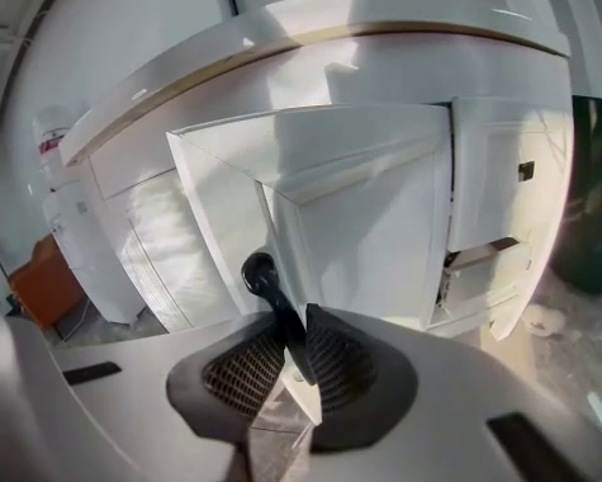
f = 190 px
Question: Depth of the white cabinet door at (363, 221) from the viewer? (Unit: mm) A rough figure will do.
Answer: about 224 mm

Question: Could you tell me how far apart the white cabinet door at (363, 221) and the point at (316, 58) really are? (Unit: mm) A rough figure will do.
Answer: about 194 mm

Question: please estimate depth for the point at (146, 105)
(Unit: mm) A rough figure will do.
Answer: about 171 mm

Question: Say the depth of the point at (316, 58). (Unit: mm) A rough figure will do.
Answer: about 150 mm

